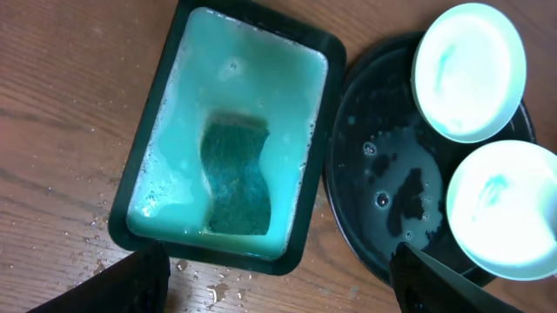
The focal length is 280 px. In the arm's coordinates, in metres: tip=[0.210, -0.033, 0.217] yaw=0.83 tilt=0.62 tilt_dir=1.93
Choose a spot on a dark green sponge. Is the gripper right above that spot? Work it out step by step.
Dark green sponge: at (237, 133)
Spot straight below the gripper: (218, 206)
Error right in the image: about 0.018 m
Error up in the image: about 0.076 m
Image right, in the arm's axes = (cos(yaw), sin(yaw)) = (cos(0.83), sin(0.83)) = (0.675, 0.738)
Image up, in the arm's axes = (-sin(yaw), cos(yaw)) = (-0.738, 0.675)
Move = error right * image right + error up * image up = 0.018 * (0.675, 0.738) + 0.076 * (-0.738, 0.675) = (-0.044, 0.065) m
Goal = tip + move = (0.210, -0.033) + (-0.044, 0.065) = (0.166, 0.032) m
Length of the move = sqrt((-0.044)^2 + 0.065^2) = 0.078 m
Lined up (within 0.02 m)? 0.078 >= 0.02, so no
